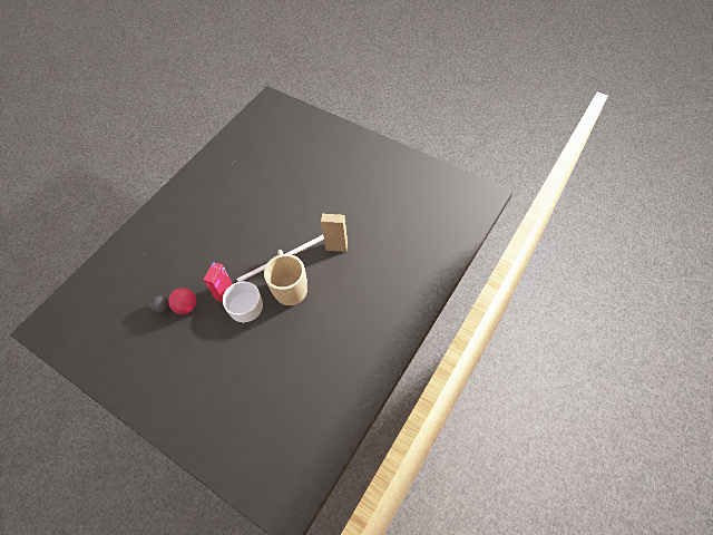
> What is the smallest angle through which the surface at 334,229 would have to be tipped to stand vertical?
Approx. 0 deg
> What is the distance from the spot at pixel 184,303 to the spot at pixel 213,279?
Approx. 9 centimetres
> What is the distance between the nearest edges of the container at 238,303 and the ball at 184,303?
Approx. 6 centimetres
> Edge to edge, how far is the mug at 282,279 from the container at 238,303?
Approx. 2 centimetres
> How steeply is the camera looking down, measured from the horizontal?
Approx. 59 deg
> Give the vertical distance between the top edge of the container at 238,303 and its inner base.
Approx. 4 centimetres
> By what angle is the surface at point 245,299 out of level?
Approx. 0 deg
